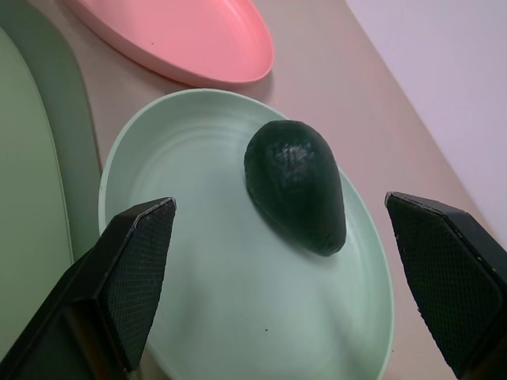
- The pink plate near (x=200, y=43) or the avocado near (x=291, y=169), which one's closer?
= avocado
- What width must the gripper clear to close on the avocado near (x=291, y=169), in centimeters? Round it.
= 5
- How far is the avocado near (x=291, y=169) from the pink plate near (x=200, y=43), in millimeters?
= 159
